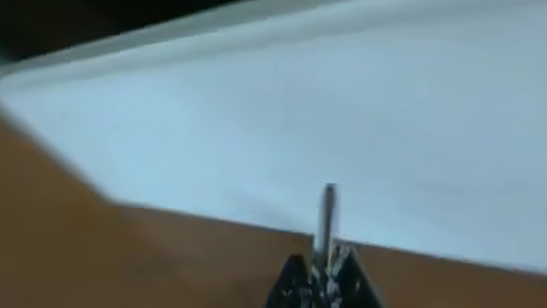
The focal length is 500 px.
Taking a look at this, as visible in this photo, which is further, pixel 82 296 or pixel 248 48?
pixel 82 296

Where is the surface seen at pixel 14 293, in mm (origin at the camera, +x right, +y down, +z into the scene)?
(-515, 276, 1060)

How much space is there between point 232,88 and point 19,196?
0.724 metres

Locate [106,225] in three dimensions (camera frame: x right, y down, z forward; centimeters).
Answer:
(-37.1, 15.8, 116.6)

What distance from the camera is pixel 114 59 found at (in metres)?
0.659

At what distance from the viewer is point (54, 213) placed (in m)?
1.114

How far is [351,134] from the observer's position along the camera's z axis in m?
0.514

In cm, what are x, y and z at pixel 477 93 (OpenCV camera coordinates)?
(16.0, -4.8, 37.8)

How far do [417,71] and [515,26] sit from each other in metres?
0.093

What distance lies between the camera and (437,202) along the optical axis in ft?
1.760

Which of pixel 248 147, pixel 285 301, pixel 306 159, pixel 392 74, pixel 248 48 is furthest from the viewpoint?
pixel 248 147

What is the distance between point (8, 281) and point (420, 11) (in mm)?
1011

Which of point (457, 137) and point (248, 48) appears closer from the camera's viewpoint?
point (457, 137)

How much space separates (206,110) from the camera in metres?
0.628

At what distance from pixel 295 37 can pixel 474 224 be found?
0.931 feet

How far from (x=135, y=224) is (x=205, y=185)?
32.1cm

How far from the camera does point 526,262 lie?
0.546 metres

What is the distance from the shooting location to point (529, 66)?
33.3cm

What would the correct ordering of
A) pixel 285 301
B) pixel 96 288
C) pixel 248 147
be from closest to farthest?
pixel 285 301 → pixel 248 147 → pixel 96 288

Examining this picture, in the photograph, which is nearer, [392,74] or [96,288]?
[392,74]

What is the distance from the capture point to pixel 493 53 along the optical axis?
0.339m

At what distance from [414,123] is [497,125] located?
0.076m

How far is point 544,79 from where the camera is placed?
0.335 metres
